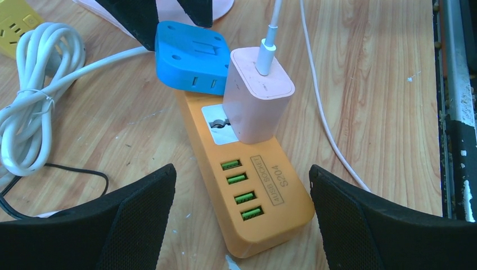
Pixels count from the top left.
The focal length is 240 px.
forward gripper travel left to the blue plug located at (193, 52):
0.067 m
nearer jaws the pink charger plug located at (257, 95) vs the orange socket strip located at (262, 203):
The orange socket strip
lateral correction for the blue plug located at (193, 52):
Left by 0.034 m
